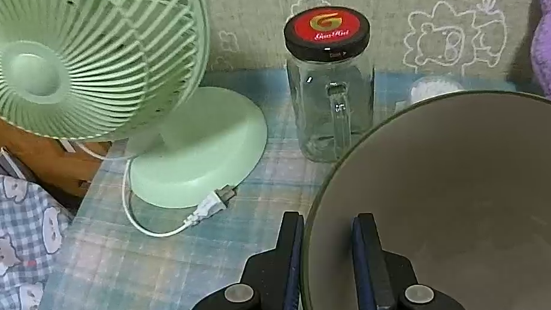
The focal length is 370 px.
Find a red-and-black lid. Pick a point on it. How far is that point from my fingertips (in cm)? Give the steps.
Where the fingertips would meet: pixel (325, 222), depth ≈ 13.1 cm
Red-and-black lid: pixel (327, 33), depth ≈ 29.2 cm
Forward = object depth − fingertip depth = 29.2 − 13.1 = 16.1 cm
Right of the fingertips ≈ 0.2 cm
Down from the fingertips ≈ -11.0 cm
Total distance = √(forward² + right² + down²) = √(16.1² + 0.2² + (-11.0)²) = 19.5 cm
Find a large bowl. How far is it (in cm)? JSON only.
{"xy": [477, 205], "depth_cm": 14.1}
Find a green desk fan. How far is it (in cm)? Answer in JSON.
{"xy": [70, 20], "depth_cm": 15.3}
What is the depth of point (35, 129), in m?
0.209
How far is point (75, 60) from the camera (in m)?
0.170
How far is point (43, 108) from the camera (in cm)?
19.1
